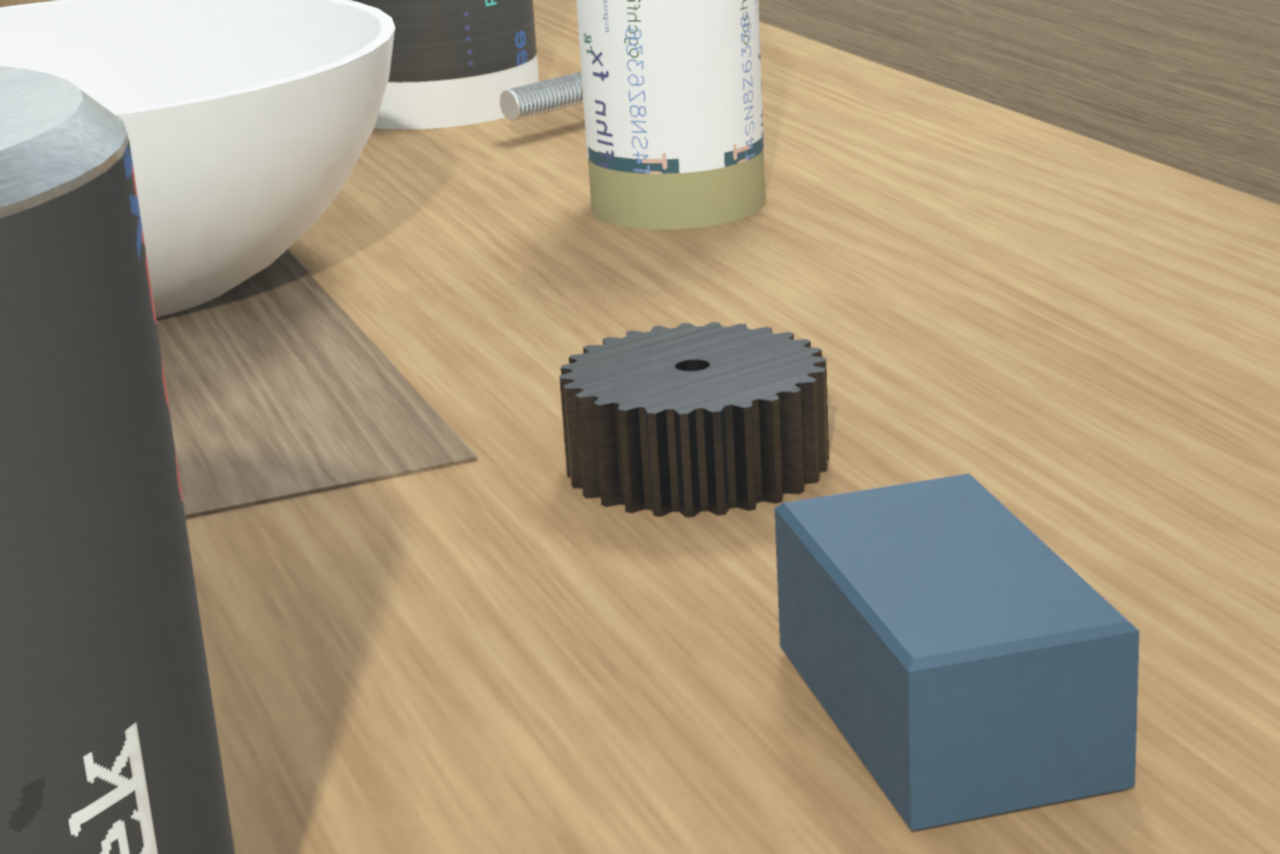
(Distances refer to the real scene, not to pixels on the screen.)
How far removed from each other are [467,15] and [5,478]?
48.5cm

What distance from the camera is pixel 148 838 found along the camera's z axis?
9.18 inches

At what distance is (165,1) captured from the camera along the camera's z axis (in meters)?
0.59

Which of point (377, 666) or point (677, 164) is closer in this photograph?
point (377, 666)

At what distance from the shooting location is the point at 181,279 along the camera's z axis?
1.616ft

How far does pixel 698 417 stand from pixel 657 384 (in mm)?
15

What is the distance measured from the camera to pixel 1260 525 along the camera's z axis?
0.37 meters

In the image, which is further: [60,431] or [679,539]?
[679,539]

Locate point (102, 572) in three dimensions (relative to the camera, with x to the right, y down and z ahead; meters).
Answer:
(-0.055, 0.015, 0.221)

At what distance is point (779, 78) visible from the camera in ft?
2.37

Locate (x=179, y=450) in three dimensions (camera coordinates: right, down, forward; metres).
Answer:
(-0.092, 0.005, 0.432)

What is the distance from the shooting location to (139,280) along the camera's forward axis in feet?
0.75

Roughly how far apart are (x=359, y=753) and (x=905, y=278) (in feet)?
0.78

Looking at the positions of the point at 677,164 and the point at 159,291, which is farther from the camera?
the point at 677,164

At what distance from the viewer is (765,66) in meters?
0.74

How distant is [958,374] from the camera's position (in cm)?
44.9

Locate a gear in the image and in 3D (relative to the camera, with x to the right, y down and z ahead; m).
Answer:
(695, 418), at (0.010, -0.002, 0.384)

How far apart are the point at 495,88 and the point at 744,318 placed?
225mm
